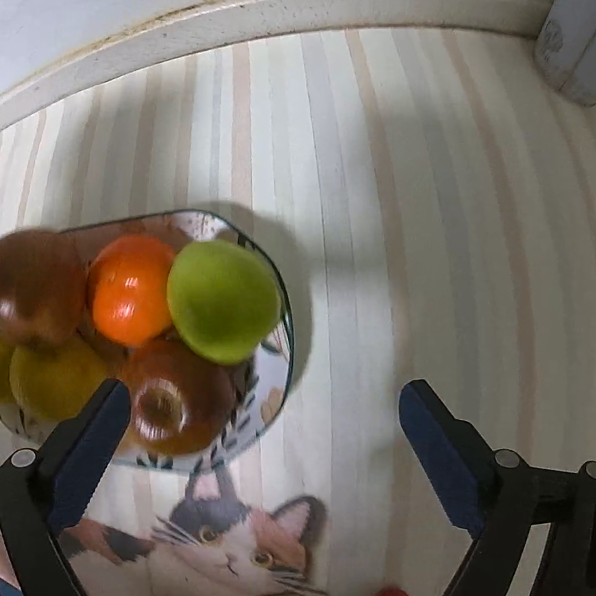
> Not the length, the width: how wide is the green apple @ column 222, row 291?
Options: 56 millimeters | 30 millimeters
56 millimeters
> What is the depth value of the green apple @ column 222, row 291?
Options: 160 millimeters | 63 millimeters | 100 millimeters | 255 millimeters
160 millimeters
